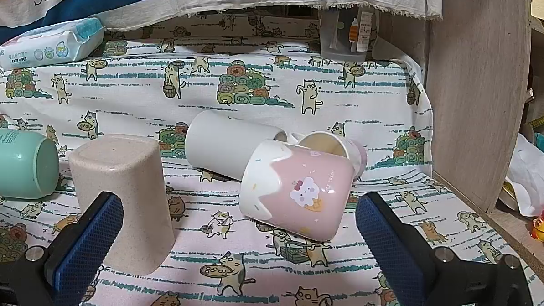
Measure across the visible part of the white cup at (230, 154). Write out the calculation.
True size: about 7.3 cm
Edges: (225, 175), (240, 119)
Size in the image = sqrt((240 - 225)^2 + (175 - 119)^2) = 58 px
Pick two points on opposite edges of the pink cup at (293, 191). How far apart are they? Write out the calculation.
True size: about 7.7 cm
Edges: (281, 228), (308, 148)
Size in the image = sqrt((308 - 281)^2 + (228 - 148)^2) = 84 px
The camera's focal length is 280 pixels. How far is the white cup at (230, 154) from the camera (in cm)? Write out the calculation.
Distance from the camera = focal length * true size / size in the image = 280 * 7.3 / 58 = 35.2 cm
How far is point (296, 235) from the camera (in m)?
0.258
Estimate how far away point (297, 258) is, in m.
0.226
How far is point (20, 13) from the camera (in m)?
0.428
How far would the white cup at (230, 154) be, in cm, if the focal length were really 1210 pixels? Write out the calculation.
Distance from the camera = focal length * true size / size in the image = 1210 * 7.3 / 58 = 152.3 cm
